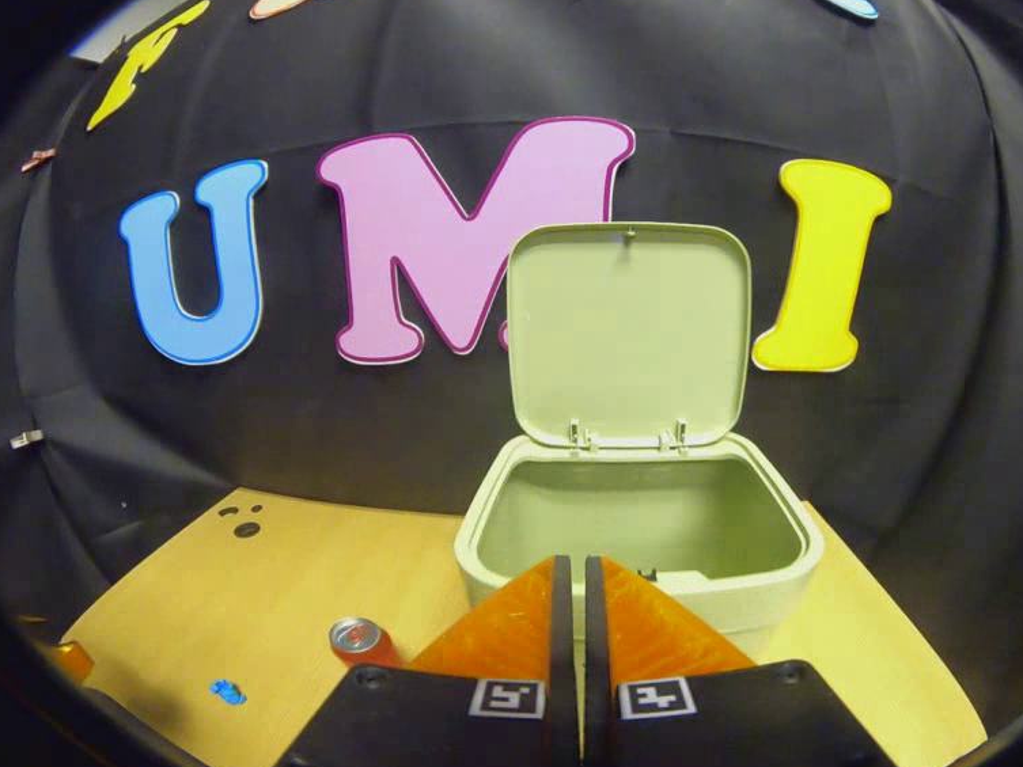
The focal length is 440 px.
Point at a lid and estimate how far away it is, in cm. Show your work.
Position in the image: (624, 287)
Edge pixels: (508, 335), (747, 335)
Apparent size = 747 - 508 = 239 px
Physical size ≈ 17.9 cm
Distance = focal length · physical size / apparent size = 440 · 17.9 / 239 = 33.0 cm
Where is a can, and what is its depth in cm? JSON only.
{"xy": [364, 646], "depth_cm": 27.1}
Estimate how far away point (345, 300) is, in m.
0.451
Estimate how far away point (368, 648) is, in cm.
27.1
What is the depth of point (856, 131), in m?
0.350
